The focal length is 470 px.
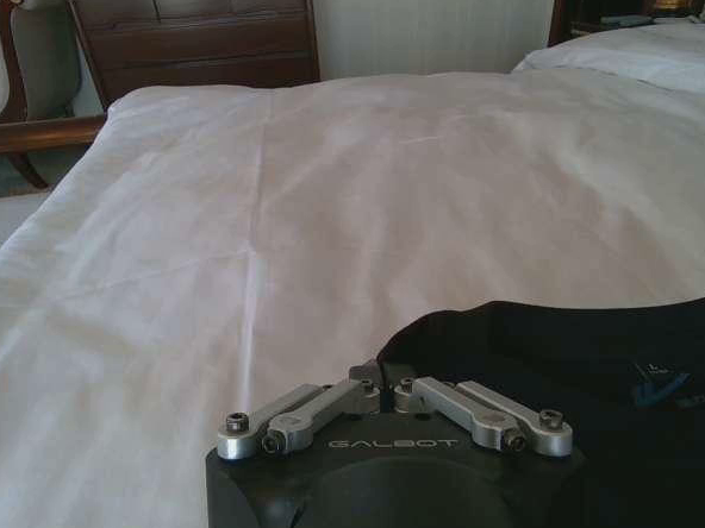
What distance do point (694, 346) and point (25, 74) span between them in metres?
2.56

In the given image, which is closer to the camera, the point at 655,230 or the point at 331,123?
the point at 655,230

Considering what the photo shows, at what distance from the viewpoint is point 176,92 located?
101.6cm

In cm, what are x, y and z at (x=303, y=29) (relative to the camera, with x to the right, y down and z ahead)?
(-24.6, -116.6, 231.8)

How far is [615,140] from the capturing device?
61.4 centimetres

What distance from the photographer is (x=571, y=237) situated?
1.427 feet

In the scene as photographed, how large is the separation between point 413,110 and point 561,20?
2.60 metres

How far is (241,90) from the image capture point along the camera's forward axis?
1.02m

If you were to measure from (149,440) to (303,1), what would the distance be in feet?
7.92

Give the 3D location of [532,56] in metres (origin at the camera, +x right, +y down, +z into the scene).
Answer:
(0.518, -0.598, 1.344)

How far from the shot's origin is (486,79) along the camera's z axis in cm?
106.2

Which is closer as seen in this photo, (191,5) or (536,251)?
(536,251)

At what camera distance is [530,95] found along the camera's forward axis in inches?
35.59

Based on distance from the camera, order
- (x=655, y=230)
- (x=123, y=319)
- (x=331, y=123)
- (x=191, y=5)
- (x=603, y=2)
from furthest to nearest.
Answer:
(x=603, y=2) → (x=191, y=5) → (x=331, y=123) → (x=655, y=230) → (x=123, y=319)

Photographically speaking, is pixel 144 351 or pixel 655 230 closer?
pixel 144 351

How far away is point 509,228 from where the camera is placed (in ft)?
1.49

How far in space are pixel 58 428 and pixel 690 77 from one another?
106.5cm

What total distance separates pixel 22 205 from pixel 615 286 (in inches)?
44.97

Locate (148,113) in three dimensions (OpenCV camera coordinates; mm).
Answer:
(-394, -290, 899)

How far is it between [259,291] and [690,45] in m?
1.04

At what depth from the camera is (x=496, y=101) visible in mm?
846

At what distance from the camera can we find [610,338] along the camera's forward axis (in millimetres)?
295

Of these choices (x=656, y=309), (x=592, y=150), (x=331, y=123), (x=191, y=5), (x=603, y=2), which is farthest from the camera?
(x=603, y=2)
